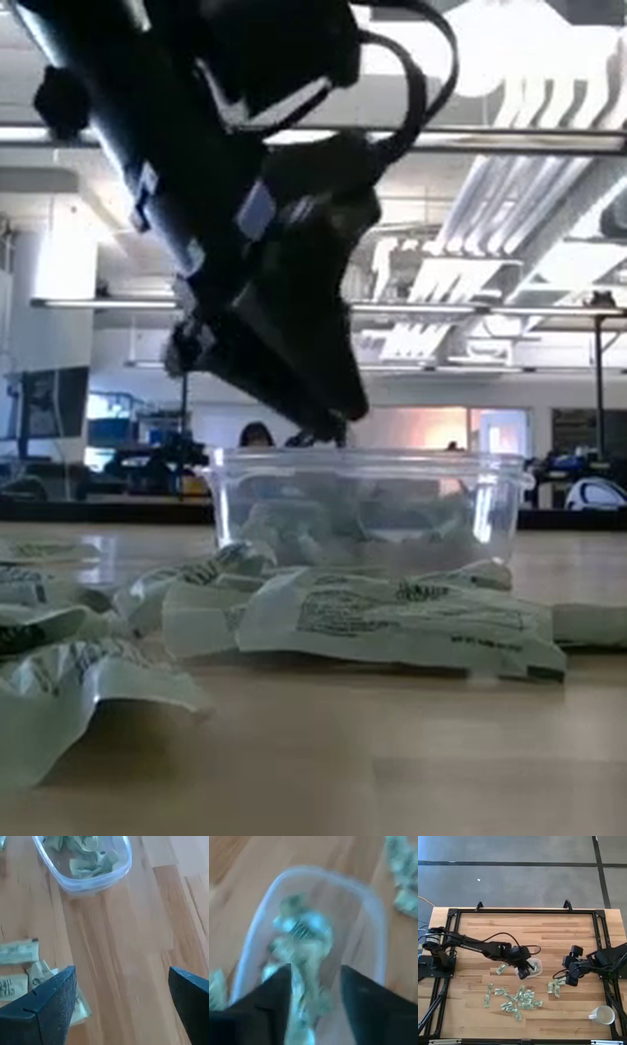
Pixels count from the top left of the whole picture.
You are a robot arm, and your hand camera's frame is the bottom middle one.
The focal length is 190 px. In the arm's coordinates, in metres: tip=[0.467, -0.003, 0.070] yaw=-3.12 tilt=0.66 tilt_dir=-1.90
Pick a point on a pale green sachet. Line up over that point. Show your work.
Pale green sachet: at (301, 1004)
Where the gripper would land: (297, 980)
Error right in the picture ≈ 0.004 m
Error up in the picture ≈ -0.019 m
Picture right, in the arm's axes = (cos(yaw), sin(yaw)) = (cos(-3.12), sin(-3.12)) = (-1.000, -0.022)
Picture up, in the arm's axes = (-sin(yaw), cos(yaw)) = (0.022, -1.000)
Move = error right * picture right + error up * picture up = 0.004 * (-1.000, -0.022) + (-0.019) * (0.022, -1.000) = (-0.004, 0.019) m
Goal = tip + move = (0.467, -0.003) + (-0.004, 0.019) = (0.463, 0.016) m
Distance to move = sqrt((-0.004)^2 + 0.019^2) = 0.019 m
Lined up already (within 0.02 m)? 0.019 < 0.02, so yes
